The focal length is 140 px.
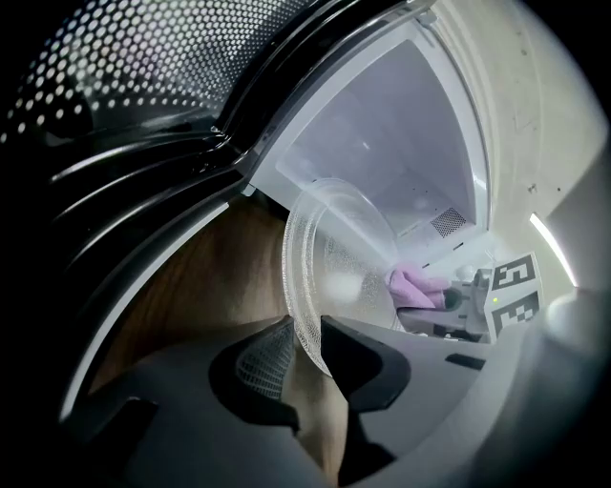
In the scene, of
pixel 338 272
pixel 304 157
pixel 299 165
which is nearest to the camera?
pixel 338 272

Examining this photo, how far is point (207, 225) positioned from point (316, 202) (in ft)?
0.345

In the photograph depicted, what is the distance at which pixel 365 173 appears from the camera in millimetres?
368

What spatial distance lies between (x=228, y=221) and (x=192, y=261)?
4.8 centimetres

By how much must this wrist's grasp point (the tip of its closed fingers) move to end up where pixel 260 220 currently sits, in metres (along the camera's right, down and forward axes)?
(-0.055, -0.080, 0.035)

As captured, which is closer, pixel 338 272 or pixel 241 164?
pixel 241 164

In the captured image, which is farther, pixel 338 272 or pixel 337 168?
pixel 337 168

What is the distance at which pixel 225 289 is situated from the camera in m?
0.089

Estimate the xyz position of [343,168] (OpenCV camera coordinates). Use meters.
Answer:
(0.106, -0.217, 0.366)

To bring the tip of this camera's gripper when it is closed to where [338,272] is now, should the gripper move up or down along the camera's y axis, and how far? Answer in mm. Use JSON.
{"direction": "up", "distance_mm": 26}

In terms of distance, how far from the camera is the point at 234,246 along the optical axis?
11.0 centimetres

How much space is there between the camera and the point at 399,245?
0.906 feet

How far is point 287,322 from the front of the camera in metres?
0.098

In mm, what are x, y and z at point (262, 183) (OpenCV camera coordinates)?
(-45, -65, 140)

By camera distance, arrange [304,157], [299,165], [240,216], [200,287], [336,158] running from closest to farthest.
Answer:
[200,287] < [240,216] < [299,165] < [304,157] < [336,158]

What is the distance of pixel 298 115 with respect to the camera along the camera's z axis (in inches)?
3.56

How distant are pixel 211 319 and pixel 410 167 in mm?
483

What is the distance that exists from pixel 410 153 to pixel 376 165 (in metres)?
0.096

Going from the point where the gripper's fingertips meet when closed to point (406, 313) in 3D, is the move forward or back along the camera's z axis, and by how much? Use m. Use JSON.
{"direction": "forward", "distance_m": 0.059}

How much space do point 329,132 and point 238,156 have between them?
13.44 inches

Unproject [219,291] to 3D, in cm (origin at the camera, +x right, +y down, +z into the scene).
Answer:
(-5.7, 3.0, 8.5)

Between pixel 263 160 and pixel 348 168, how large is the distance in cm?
32.4

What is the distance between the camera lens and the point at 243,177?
101mm

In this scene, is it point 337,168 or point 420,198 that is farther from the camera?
point 337,168

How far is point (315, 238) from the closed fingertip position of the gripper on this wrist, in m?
0.067

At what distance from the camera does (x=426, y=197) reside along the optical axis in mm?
260

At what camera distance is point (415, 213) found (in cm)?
27.0
